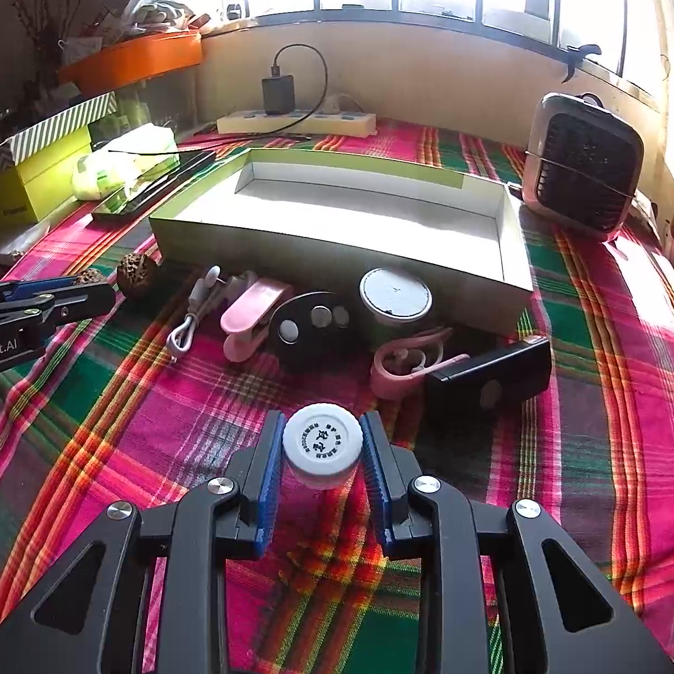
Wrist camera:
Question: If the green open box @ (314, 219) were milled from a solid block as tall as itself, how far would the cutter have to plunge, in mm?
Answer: 34 millimetres

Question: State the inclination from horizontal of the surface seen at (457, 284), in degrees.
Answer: 89°

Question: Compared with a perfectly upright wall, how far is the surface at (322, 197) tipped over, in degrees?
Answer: 89°

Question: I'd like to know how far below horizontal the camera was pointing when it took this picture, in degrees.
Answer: 49°

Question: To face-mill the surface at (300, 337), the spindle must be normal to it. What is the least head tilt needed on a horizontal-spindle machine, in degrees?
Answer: 56°

